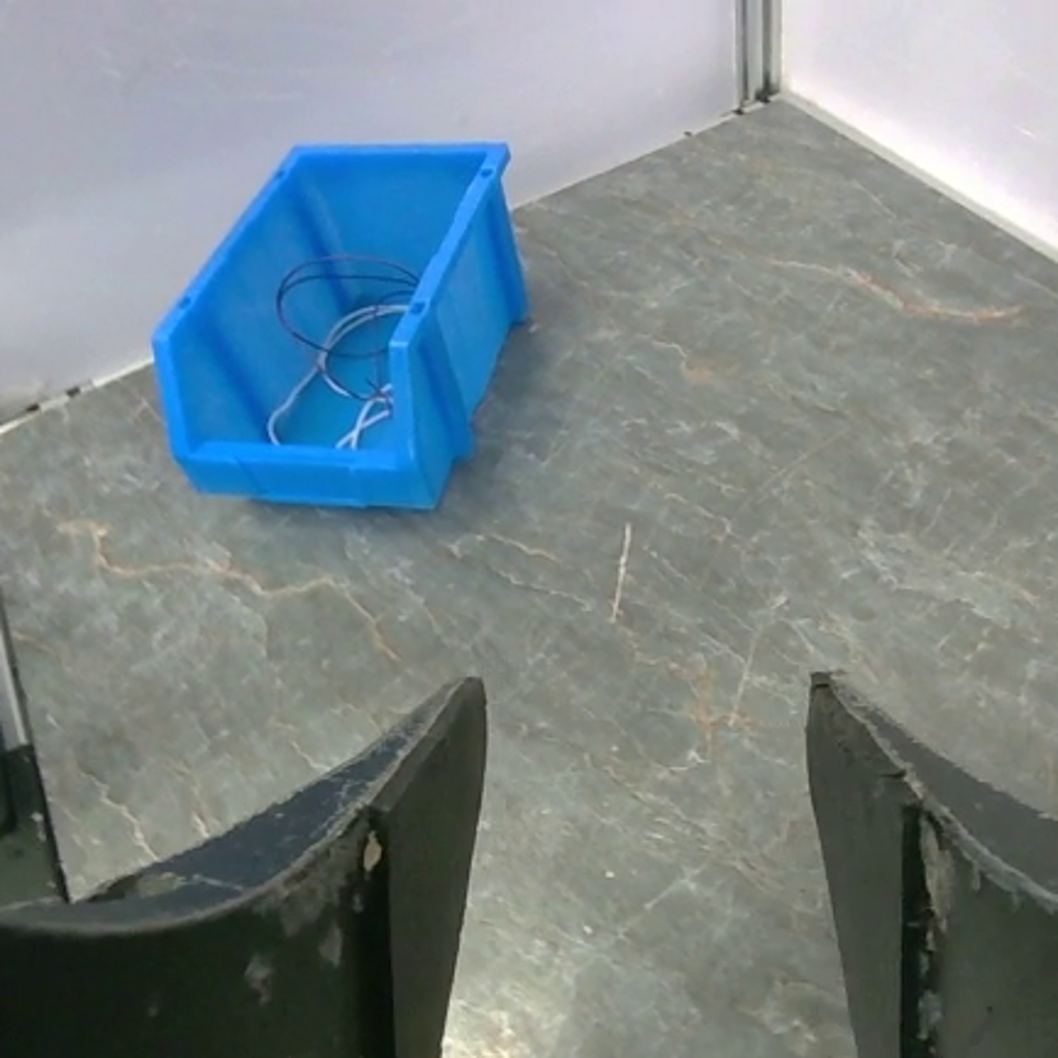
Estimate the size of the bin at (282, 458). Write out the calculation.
Actual span ≈ 22.9 cm
Edge pixels: (160, 326), (516, 326)
Apparent span = 516 - 160 = 356 px
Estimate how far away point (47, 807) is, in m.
0.478
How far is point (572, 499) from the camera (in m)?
0.569
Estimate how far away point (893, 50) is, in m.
0.744
